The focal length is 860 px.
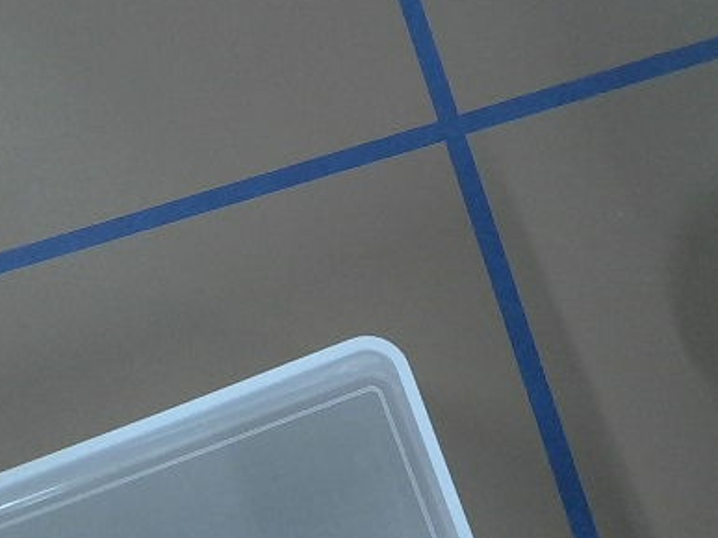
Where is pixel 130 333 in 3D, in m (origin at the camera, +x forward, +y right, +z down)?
(0.390, -0.103, 0.029)

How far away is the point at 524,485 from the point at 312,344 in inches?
4.25

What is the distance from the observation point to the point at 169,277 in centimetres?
39.2

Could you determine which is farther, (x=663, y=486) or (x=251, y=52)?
(x=251, y=52)

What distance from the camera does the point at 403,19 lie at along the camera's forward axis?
1.318 ft

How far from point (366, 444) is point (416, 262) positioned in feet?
0.270

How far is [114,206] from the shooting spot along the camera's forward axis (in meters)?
0.397

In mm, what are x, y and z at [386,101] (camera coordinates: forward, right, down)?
(397, 13, -78)

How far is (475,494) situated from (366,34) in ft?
0.698

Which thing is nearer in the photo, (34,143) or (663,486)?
(663,486)

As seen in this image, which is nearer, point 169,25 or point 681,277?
point 681,277

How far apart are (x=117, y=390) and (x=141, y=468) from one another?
0.036m

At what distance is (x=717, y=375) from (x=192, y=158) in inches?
9.85

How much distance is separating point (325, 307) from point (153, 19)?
163 mm

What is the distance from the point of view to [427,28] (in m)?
0.400

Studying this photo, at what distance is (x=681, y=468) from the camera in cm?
36.9

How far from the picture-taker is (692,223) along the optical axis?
38.2 centimetres

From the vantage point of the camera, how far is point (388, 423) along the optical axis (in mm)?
377

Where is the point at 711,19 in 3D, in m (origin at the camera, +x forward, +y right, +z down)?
(0.393, 0.160, -0.114)

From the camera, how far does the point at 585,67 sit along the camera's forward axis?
0.394 metres

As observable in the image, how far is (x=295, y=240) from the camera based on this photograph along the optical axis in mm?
391
